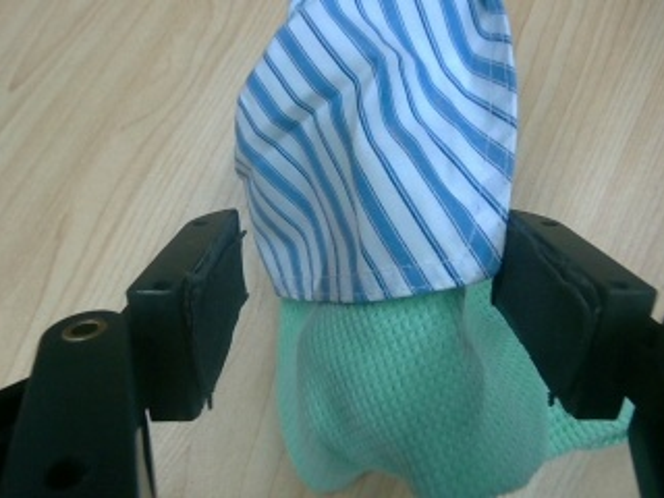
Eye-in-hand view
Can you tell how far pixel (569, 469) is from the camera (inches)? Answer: 5.9 in
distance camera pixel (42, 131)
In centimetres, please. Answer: 20.3 cm
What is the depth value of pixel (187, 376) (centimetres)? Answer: 8.0 cm
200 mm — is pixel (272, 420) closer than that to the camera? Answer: yes
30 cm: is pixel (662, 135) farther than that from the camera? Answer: no
